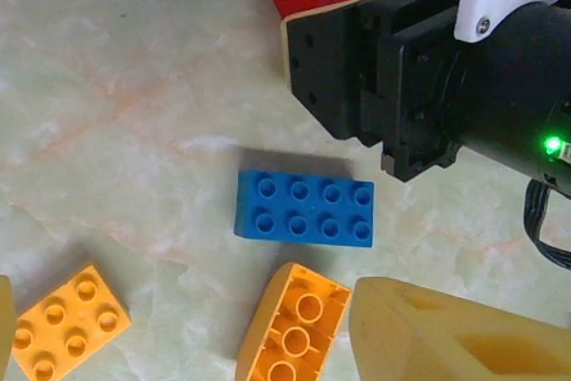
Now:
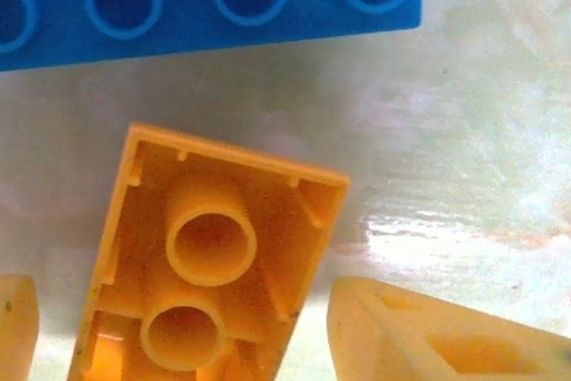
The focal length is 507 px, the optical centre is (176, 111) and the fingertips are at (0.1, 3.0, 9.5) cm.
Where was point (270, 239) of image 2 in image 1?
[326, 308]
